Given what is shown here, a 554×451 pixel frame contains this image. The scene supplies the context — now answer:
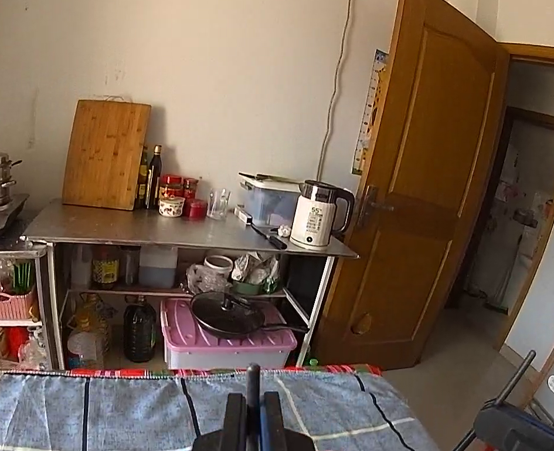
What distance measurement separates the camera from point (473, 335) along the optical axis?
2.717 meters

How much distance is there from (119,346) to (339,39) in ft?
5.925

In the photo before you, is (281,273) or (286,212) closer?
(286,212)

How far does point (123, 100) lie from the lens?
1.337m

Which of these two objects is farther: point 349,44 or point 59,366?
point 349,44

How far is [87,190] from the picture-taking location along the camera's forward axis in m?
1.314

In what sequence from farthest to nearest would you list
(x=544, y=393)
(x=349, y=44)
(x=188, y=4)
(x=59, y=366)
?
(x=349, y=44) → (x=188, y=4) → (x=59, y=366) → (x=544, y=393)

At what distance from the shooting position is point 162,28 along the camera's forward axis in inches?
51.33

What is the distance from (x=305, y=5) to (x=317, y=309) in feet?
4.537

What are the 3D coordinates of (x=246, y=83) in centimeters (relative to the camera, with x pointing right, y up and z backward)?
(-12.1, 63.1, -150.4)

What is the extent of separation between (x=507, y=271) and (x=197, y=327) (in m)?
3.636

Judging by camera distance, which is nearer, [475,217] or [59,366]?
[59,366]

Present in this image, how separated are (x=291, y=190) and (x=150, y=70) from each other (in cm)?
77.0

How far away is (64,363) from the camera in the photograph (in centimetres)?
110.4

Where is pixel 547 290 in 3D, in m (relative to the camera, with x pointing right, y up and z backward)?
(2.113, -0.354, -2.205)

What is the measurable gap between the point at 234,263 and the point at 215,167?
441 mm

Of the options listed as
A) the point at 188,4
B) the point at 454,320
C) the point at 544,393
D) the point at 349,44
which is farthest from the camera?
the point at 454,320

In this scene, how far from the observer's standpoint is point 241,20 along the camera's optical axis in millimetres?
1408

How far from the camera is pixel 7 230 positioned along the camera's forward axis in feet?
3.234

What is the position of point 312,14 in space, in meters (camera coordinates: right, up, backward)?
(0.181, 1.012, -1.494)

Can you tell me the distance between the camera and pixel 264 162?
1632 mm

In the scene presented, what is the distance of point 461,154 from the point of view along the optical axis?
157.5 cm

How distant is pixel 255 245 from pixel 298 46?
0.963 metres
